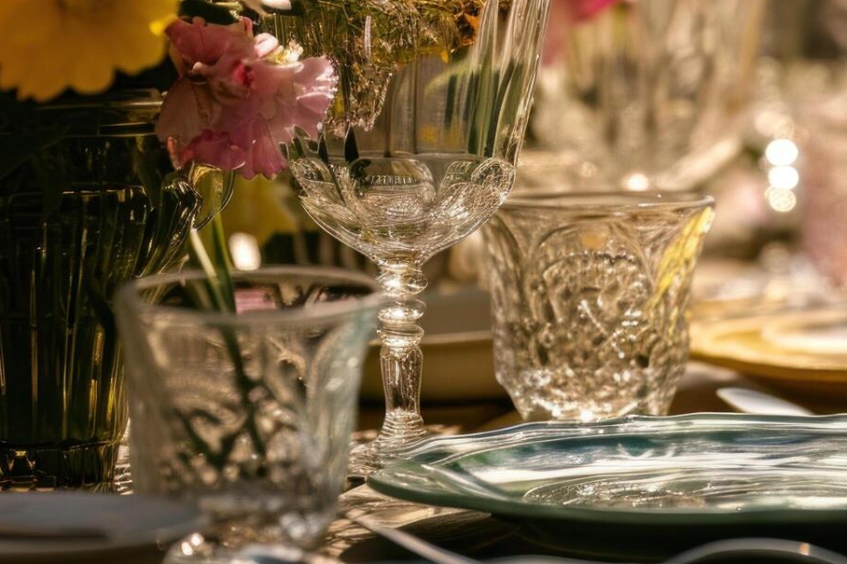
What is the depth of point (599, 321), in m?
1.633
